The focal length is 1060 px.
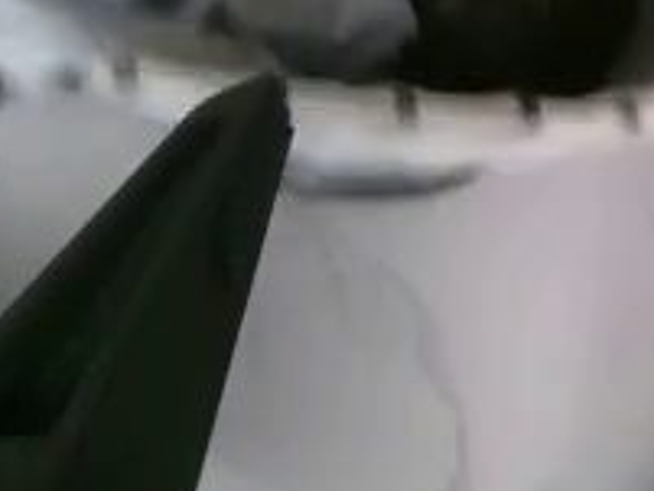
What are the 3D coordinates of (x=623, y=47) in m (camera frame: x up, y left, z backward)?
(0.132, -0.194, -0.674)

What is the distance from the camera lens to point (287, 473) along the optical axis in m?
0.78

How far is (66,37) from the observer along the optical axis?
0.33 m

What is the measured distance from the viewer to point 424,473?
0.80 metres

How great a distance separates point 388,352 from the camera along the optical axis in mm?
798

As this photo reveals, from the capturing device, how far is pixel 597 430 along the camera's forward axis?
2.738 feet

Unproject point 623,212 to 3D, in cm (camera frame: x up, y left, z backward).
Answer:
(2.5, -24.1, -84.4)

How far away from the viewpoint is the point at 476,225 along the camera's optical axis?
2.672 feet

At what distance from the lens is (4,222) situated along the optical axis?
748 mm

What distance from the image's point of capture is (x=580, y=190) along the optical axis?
836 mm

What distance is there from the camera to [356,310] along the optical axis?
79.3cm
